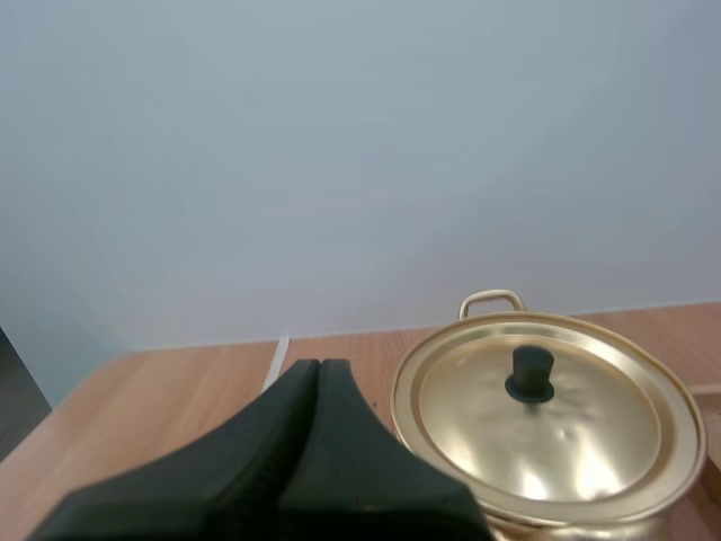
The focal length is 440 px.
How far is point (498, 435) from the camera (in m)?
0.238
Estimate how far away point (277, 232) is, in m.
0.447
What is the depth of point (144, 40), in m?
0.371
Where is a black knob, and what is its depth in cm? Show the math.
Position in the image: (530, 374)
Edge pixels: (529, 345), (529, 402)
Apparent span = 402 - 345 = 57 px
Physical span ≈ 3.3 cm
Depth = focal length · physical span / apparent span = 440 · 3.3 / 57 = 25.5 cm
